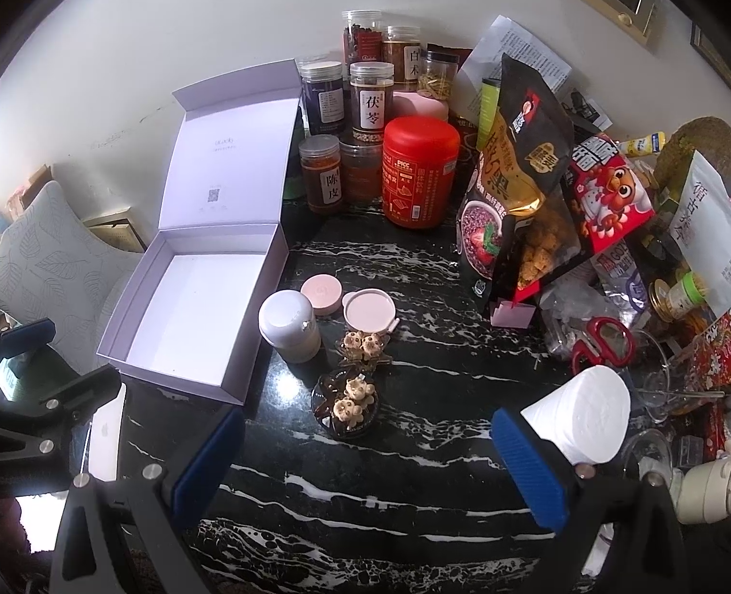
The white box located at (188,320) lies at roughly 14 inches from the camera.
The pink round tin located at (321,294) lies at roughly 14 inches from the camera.
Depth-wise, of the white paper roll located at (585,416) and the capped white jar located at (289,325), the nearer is the white paper roll.
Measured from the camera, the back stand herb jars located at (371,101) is 13 inches away.
